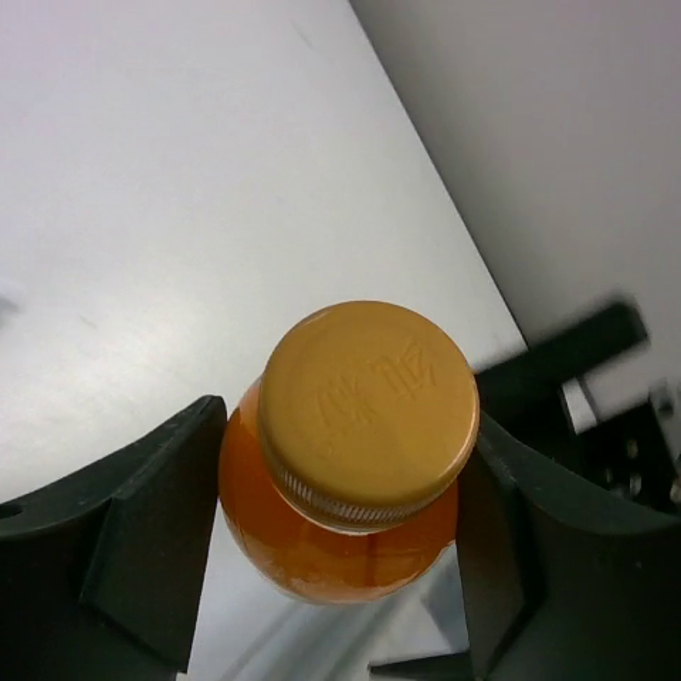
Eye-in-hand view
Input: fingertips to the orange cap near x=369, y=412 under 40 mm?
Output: No
